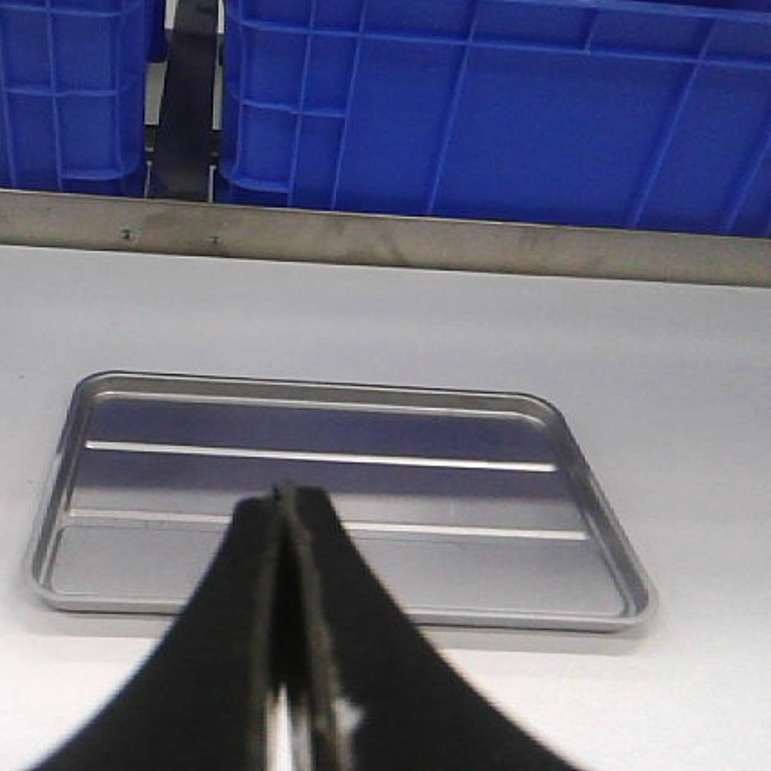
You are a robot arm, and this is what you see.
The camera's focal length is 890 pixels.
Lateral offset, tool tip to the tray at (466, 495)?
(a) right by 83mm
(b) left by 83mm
(a) right by 83mm
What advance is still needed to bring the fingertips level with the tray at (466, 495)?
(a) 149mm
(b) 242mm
(b) 242mm
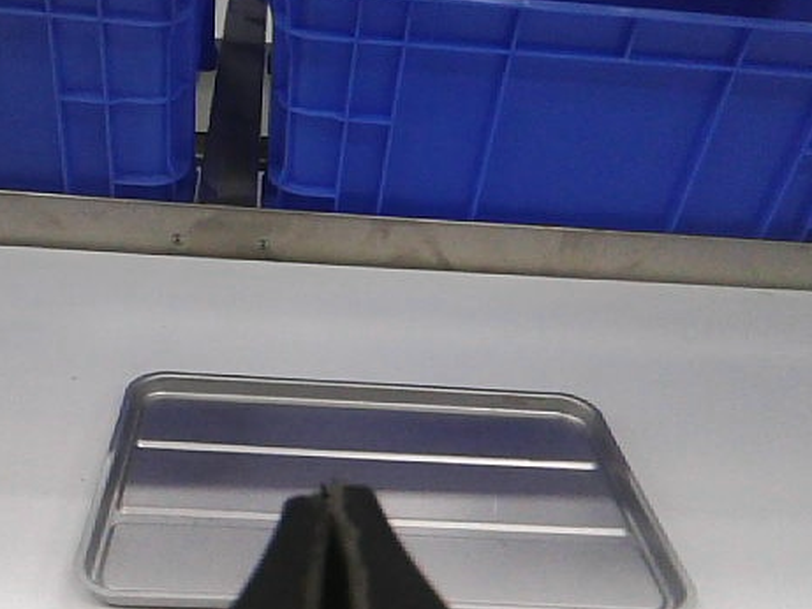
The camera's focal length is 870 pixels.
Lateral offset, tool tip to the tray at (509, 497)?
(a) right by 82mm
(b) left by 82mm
(a) right by 82mm
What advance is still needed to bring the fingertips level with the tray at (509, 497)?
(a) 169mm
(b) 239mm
(b) 239mm
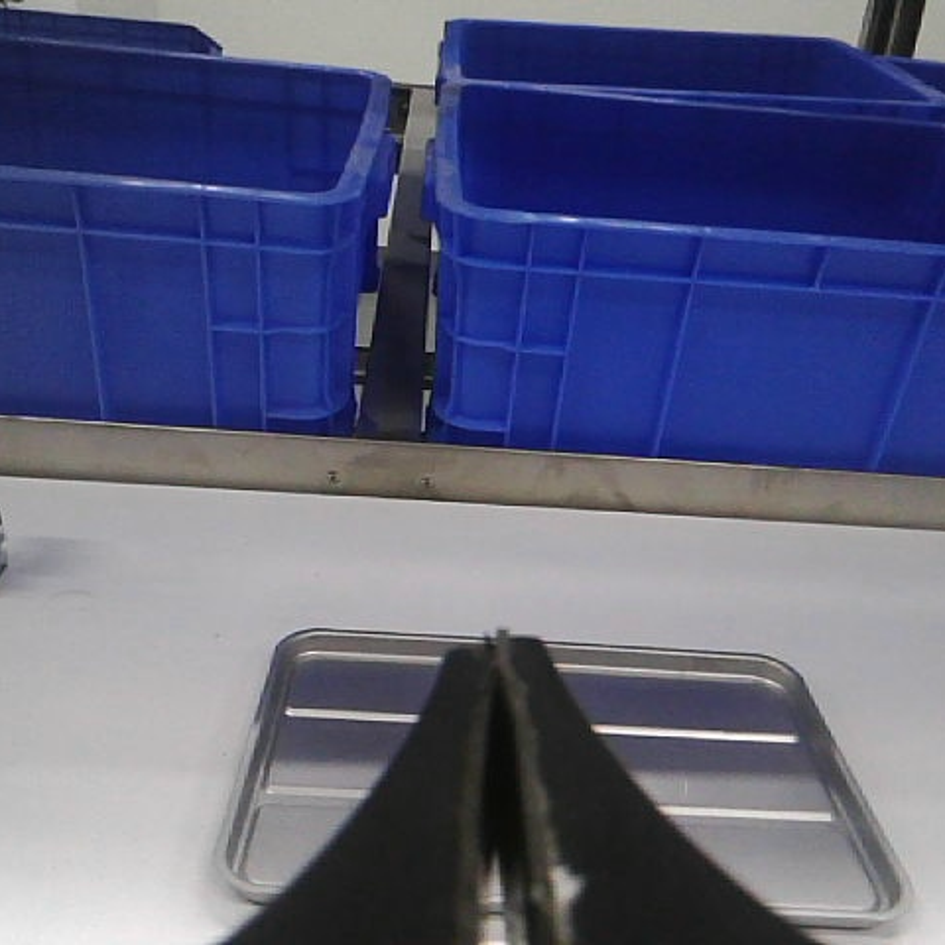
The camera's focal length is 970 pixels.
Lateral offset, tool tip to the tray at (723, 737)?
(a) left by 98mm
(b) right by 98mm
(b) right by 98mm
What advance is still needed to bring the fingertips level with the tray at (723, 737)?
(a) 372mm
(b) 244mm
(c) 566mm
(b) 244mm
